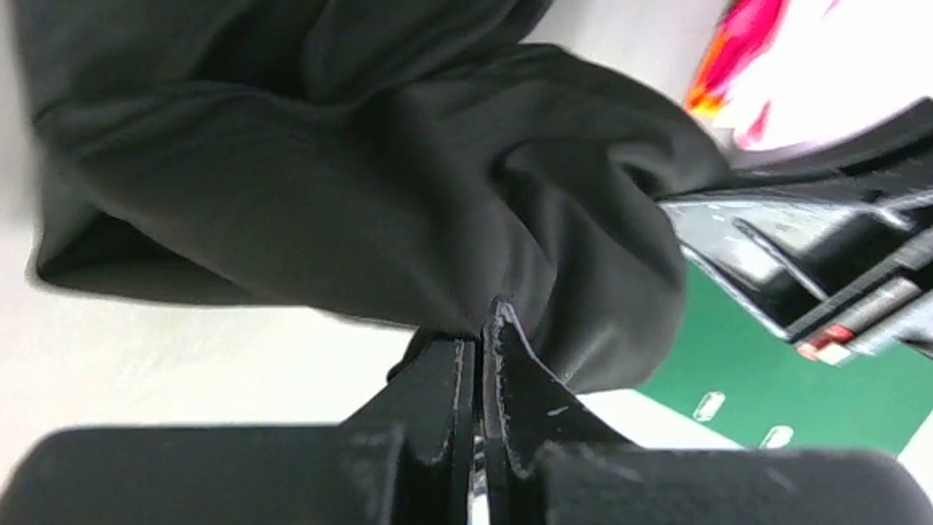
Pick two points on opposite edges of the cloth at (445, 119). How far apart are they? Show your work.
Physical size ~ 23.3 cm
Opposite edges: (32, 119), (689, 119)
Apparent size = 689 - 32 = 657 px
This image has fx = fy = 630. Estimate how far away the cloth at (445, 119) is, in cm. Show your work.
Distance from the camera = focal length * physical size / apparent size = 630 * 23.3 / 657 = 22.3 cm
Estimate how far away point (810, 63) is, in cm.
47.3
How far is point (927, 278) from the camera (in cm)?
23.0
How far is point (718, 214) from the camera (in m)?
0.243
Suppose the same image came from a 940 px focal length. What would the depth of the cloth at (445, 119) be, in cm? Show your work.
Distance from the camera = focal length * physical size / apparent size = 940 * 23.3 / 657 = 33.3 cm
